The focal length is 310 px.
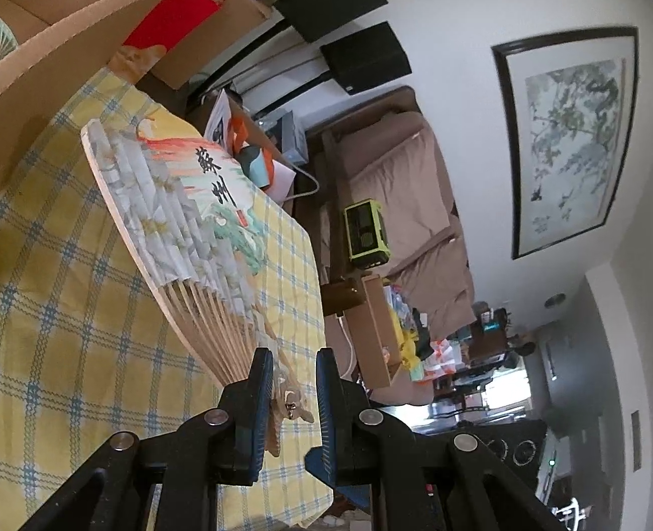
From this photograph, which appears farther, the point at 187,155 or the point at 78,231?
the point at 187,155

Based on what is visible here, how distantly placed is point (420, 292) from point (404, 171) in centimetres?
79.6

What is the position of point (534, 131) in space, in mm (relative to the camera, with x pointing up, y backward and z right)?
(641, -1142, 1011)

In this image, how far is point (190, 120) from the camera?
1.896ft

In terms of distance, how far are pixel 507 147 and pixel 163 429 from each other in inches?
63.18

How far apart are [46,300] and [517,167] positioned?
176.7 cm

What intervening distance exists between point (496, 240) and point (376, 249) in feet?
5.334

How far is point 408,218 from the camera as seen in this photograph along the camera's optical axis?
3.674 ft

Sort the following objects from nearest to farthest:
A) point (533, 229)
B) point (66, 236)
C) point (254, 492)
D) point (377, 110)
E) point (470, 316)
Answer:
1. point (66, 236)
2. point (254, 492)
3. point (377, 110)
4. point (533, 229)
5. point (470, 316)

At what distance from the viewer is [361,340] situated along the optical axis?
97.1cm

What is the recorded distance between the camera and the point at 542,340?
11.956 ft

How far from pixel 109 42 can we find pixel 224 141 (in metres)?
0.540

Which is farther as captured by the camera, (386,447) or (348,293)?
(348,293)

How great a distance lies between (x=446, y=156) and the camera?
1288mm

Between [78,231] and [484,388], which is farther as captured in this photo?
[484,388]

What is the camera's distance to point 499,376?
3.748 m

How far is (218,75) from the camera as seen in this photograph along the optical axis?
27.84 inches

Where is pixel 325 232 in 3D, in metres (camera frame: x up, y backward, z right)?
(0.084, -0.794, -0.003)

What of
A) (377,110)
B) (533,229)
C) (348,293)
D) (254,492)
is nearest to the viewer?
(254,492)

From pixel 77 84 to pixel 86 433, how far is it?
0.799 feet

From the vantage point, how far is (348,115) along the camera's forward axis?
1.038m

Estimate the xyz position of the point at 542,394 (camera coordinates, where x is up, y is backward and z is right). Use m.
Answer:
(-1.768, -3.374, 3.160)

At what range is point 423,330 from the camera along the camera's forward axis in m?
1.542
